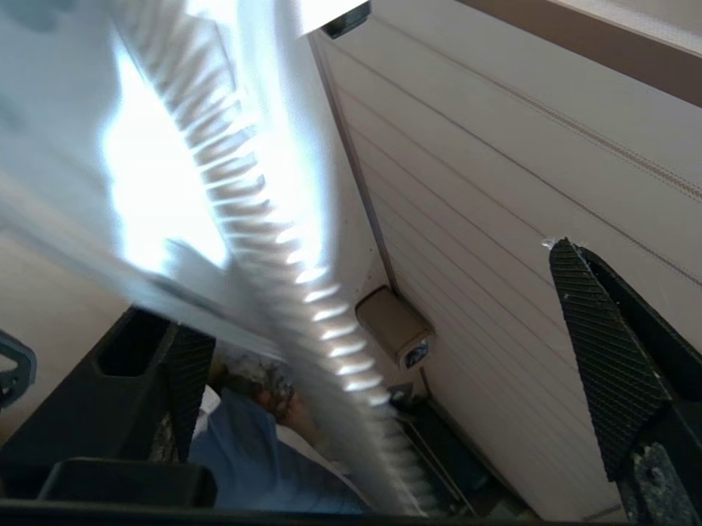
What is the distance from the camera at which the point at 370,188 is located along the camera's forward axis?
52.50 inches

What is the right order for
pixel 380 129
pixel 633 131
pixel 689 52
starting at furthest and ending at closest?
pixel 380 129, pixel 633 131, pixel 689 52

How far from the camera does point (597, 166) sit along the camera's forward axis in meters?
0.56

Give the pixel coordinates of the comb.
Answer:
(265, 233)

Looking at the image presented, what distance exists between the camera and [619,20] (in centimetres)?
17.3

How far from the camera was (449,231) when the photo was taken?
3.467 feet

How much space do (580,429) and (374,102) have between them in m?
0.93

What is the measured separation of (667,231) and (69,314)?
3.881 ft

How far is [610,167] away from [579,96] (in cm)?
9.1

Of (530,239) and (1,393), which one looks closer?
(1,393)

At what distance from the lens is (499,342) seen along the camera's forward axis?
49.04 inches

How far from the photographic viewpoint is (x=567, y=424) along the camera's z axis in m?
1.21

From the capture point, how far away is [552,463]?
1.57 m

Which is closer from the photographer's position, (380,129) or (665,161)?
(665,161)

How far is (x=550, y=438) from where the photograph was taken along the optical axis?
1402 mm

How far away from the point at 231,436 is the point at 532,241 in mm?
764

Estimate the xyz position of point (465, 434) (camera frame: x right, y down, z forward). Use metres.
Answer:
(0.666, 0.993, 2.717)

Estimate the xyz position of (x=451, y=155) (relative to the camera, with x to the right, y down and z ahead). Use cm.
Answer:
(17.9, -18.9, 83.3)
